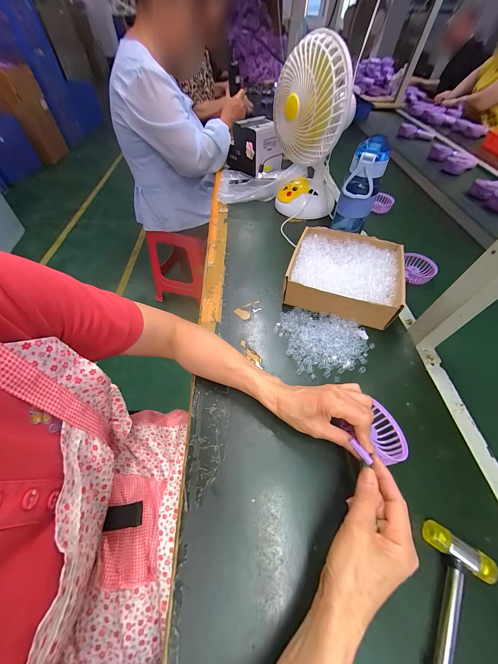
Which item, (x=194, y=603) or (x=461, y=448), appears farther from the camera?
(x=461, y=448)

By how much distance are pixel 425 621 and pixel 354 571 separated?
128mm

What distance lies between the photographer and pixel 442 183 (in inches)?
39.54

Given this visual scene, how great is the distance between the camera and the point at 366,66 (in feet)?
5.513

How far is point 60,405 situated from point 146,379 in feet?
3.223

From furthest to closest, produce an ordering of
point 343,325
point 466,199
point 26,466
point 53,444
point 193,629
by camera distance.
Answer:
point 466,199 > point 343,325 > point 193,629 > point 53,444 > point 26,466

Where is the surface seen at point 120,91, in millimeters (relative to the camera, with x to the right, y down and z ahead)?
(-388, -728, 707)

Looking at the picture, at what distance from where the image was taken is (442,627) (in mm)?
229

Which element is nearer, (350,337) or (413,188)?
(350,337)

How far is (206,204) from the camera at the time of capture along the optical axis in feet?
3.181

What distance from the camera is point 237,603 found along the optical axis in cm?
24.8

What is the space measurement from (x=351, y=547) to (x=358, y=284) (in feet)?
1.263

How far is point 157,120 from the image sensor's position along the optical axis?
2.376 feet

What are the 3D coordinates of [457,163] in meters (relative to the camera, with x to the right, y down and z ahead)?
(0.866, -0.699, 0.974)

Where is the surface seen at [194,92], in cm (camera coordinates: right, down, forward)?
(-26.4, -115.5, 112.9)

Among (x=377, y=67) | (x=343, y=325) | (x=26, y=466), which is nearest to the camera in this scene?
(x=26, y=466)

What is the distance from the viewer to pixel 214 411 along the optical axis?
0.361 metres

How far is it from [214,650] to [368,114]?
2240 mm

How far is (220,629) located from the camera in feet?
0.783

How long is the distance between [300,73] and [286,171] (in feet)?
0.840

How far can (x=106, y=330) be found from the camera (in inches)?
10.53

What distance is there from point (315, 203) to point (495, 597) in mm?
773

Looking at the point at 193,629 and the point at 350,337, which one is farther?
the point at 350,337
